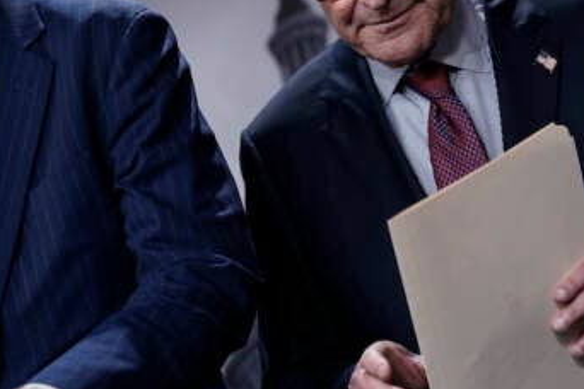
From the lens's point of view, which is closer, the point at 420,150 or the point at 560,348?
the point at 560,348

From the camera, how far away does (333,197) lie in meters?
2.11

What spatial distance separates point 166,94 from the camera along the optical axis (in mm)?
2040

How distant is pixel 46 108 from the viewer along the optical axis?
200 centimetres

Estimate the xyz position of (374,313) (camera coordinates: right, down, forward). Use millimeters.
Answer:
(113, 162, 2078)

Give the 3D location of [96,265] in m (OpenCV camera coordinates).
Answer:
(-0.25, 0.09, 1.97)

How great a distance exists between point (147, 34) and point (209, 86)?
1.88 m

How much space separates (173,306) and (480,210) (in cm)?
43

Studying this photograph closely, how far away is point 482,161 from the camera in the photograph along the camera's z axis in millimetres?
2019

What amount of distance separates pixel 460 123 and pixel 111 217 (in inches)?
18.9

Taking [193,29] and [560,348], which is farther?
[193,29]

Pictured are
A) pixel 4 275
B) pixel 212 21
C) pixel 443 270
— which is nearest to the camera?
pixel 443 270

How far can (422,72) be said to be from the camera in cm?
211

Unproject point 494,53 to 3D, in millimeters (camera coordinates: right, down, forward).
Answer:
(278, -194, 2077)

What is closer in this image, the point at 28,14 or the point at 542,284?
the point at 542,284

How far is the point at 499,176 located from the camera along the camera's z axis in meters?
1.63

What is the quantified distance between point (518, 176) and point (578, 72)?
0.47m

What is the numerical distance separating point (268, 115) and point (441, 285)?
0.68 meters

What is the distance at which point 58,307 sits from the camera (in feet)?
6.39

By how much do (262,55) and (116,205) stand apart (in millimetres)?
1856

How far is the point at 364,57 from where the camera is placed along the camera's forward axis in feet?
7.18

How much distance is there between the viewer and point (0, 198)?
1942 millimetres

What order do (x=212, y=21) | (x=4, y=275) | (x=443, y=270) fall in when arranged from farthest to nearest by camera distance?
1. (x=212, y=21)
2. (x=4, y=275)
3. (x=443, y=270)
